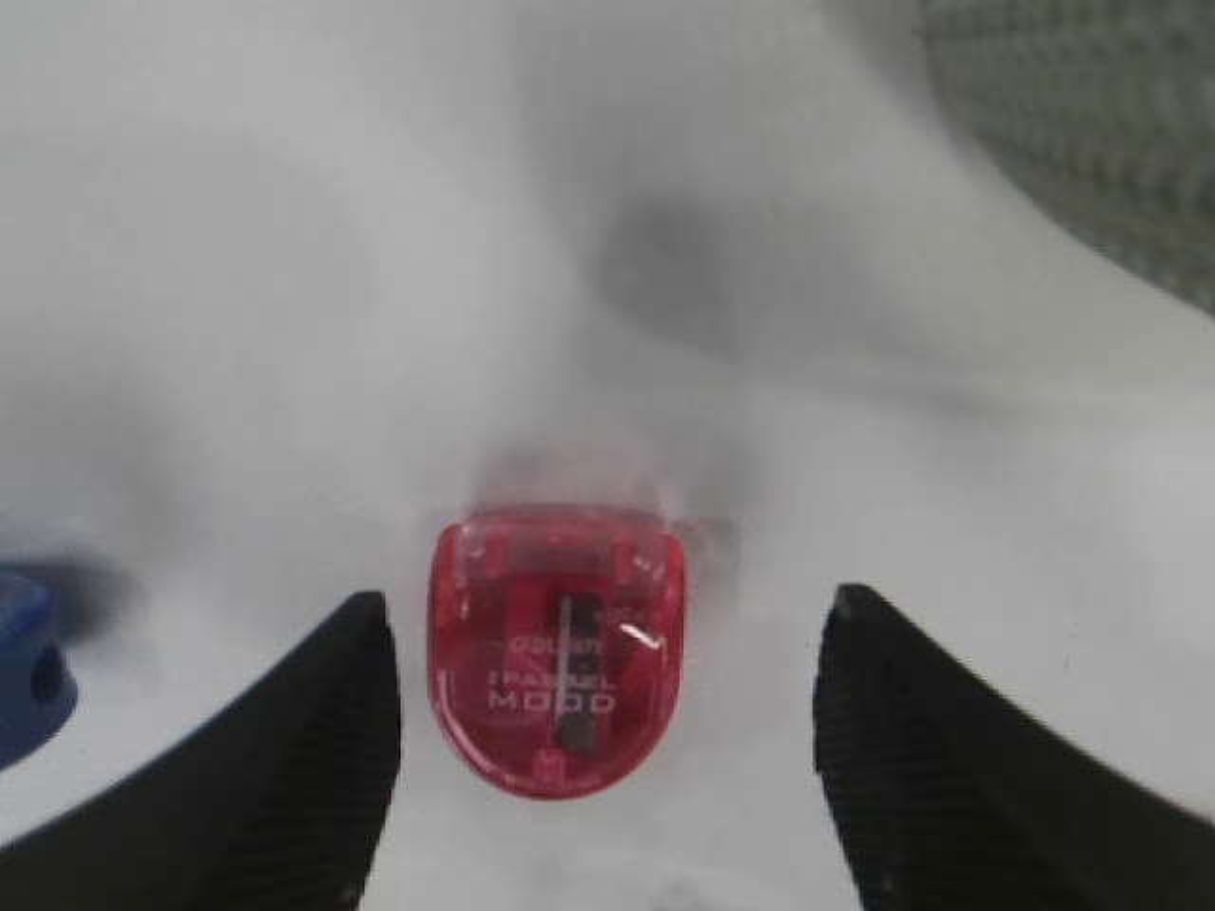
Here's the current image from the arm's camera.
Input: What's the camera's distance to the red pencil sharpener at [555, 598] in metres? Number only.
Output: 0.128
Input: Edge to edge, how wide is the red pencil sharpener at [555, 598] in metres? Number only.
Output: 0.035
